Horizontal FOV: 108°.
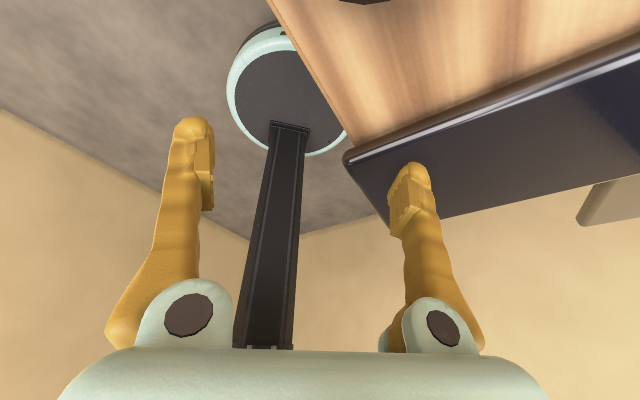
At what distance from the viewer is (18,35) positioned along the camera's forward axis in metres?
0.777

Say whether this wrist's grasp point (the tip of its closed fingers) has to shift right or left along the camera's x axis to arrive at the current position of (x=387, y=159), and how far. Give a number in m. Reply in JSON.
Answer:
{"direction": "right", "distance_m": 0.054}

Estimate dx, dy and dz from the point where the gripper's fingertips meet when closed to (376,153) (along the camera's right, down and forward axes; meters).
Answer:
(0.046, -0.012, 0.035)

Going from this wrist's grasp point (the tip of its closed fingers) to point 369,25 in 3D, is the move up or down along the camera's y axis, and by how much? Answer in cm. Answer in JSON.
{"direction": "up", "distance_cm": 6.8}

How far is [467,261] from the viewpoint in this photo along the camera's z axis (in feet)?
4.014

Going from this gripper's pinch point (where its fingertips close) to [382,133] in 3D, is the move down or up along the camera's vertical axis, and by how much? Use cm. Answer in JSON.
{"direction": "up", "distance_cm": 2.8}

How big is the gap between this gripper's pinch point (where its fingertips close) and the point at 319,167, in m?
1.151

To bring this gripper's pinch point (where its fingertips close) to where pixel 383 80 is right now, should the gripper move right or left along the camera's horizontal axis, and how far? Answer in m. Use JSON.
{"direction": "right", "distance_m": 0.044}

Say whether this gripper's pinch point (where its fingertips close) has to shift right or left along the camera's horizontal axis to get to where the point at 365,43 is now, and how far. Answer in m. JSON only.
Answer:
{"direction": "right", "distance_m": 0.030}

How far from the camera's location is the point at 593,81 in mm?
124

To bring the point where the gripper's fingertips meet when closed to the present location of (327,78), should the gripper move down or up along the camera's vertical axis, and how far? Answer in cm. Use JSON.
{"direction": "up", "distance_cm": 5.2}

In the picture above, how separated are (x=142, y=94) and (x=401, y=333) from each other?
4.029ft

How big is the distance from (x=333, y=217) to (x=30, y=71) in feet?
5.078

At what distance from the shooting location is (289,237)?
58.1cm

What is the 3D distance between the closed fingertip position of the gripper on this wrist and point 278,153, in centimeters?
62.4

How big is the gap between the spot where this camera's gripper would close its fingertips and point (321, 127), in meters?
0.725

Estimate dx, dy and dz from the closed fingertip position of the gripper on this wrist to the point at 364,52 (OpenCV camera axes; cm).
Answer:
(3.0, -6.0, -0.4)

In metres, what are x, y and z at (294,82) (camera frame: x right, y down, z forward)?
(-0.075, -0.344, 0.692)

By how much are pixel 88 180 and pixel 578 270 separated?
229.6cm

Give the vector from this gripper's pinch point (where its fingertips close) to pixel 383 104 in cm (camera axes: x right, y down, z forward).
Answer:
(4.7, -4.2, 2.2)
